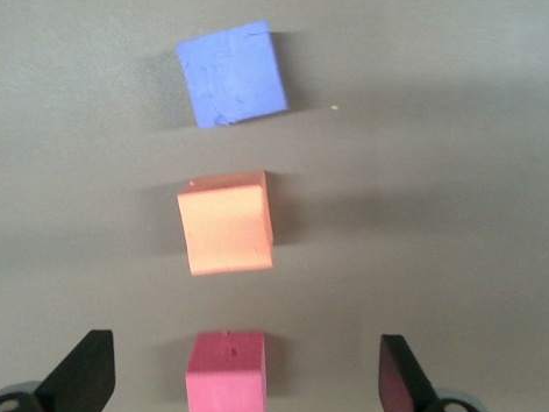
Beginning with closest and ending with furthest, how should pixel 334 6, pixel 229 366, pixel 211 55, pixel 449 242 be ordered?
pixel 211 55 → pixel 334 6 → pixel 229 366 → pixel 449 242

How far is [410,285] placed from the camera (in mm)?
398

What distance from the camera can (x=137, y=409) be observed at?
0.431 metres

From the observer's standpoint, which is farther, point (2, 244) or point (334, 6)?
point (2, 244)

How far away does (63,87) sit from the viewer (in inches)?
13.85

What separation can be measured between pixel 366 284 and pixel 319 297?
1.70 inches

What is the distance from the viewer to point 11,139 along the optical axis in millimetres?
362

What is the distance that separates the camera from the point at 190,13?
13.30 inches

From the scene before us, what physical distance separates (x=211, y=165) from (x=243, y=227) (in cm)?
7.7

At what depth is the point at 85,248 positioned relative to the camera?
1.273ft

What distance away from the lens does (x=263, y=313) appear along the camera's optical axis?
15.94 inches

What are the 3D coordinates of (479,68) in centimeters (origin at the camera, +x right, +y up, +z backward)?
(16.2, 10.9, -35.0)

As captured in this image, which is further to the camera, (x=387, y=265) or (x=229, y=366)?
(x=387, y=265)

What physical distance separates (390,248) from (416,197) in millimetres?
50

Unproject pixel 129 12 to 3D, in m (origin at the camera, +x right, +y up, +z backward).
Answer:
(-0.111, 0.148, -0.337)

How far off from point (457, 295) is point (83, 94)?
0.359 metres

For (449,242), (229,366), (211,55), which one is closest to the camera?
(211,55)

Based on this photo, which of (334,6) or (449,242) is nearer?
(334,6)

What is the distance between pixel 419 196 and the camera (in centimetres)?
37.7

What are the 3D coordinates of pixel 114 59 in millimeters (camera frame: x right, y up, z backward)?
(-125, 114, -347)

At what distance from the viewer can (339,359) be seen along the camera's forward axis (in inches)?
16.43

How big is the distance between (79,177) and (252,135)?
148 mm

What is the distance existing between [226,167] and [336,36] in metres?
0.135
